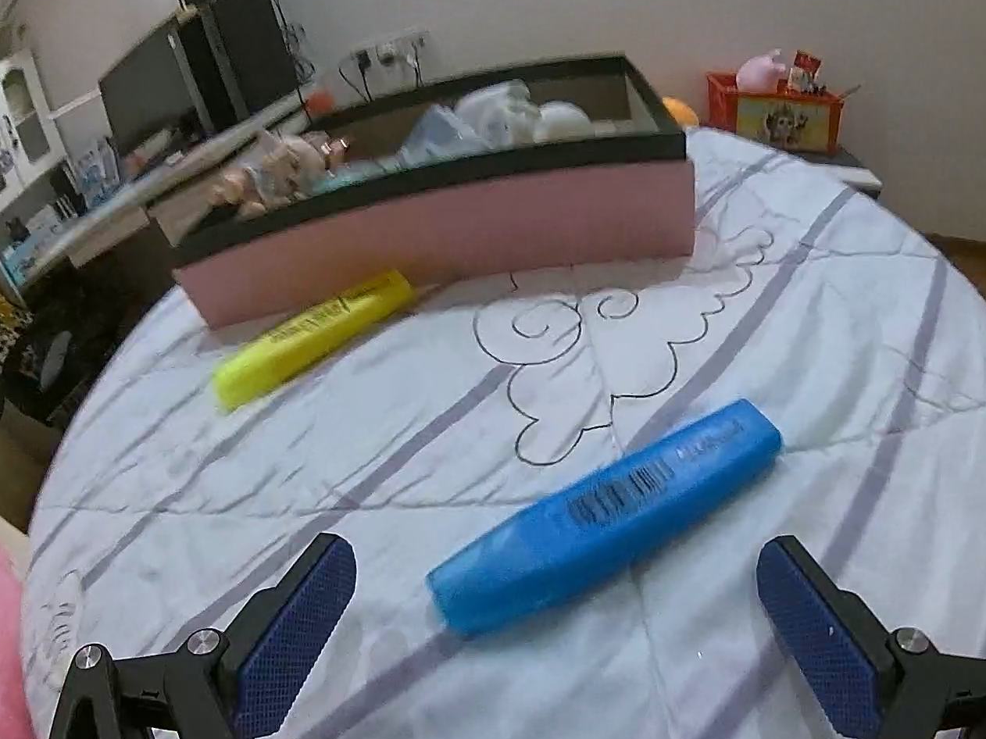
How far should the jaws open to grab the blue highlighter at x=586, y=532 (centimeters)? 2.5 centimeters.
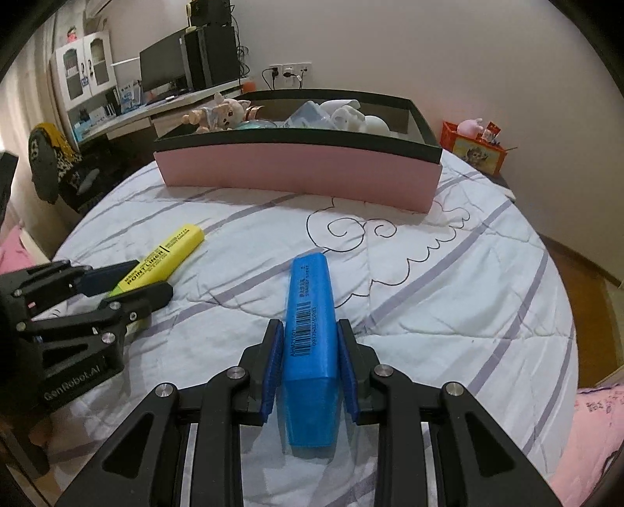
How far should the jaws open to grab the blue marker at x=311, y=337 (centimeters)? 2.3 centimeters.
